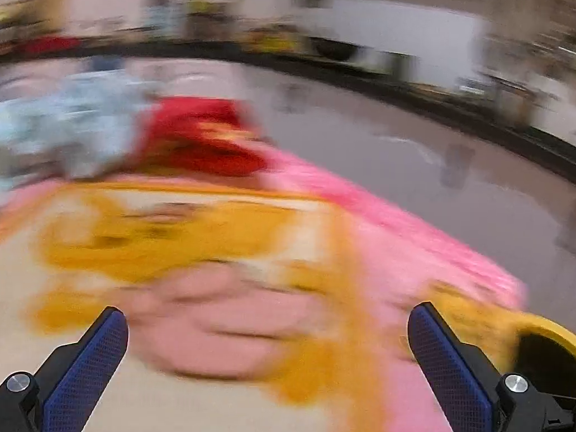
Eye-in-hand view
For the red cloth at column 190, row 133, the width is 12.0 cm.
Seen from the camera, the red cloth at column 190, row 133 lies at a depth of 49.3 cm.
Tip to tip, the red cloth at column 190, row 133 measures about 17.0 cm.
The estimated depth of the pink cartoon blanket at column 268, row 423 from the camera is 19.8 cm.
